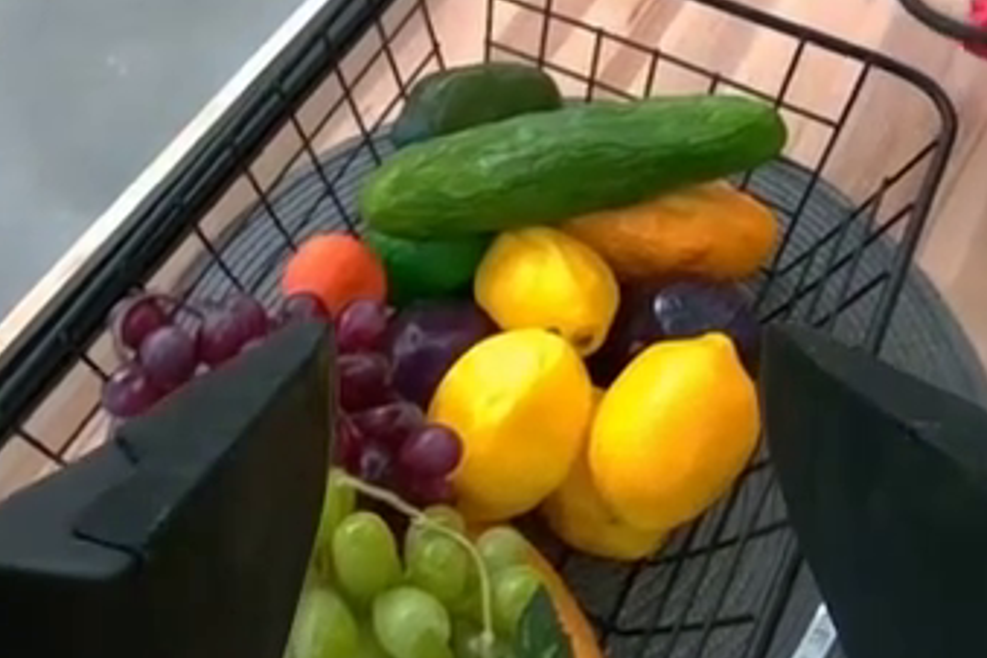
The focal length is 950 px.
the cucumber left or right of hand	right
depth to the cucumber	35.3 cm
